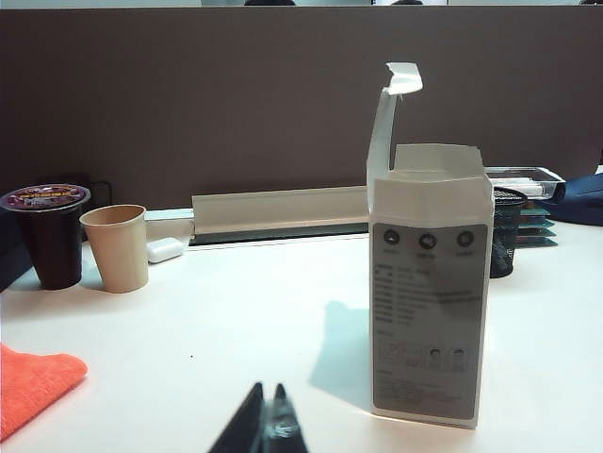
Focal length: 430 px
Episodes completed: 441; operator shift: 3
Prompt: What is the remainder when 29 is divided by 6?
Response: The remainder is 5.

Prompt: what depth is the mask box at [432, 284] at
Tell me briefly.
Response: Seen from the camera, the mask box at [432, 284] lies at a depth of 28.1 centimetres.

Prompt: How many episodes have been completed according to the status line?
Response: 441 episodes

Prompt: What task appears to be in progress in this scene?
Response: Possibly robotic tabletop manipulation

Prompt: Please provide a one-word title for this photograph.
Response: Tabletop

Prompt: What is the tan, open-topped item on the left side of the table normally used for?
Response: It is a cup, which is normally used for holding drinks.

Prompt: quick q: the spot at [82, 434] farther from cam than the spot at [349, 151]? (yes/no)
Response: No

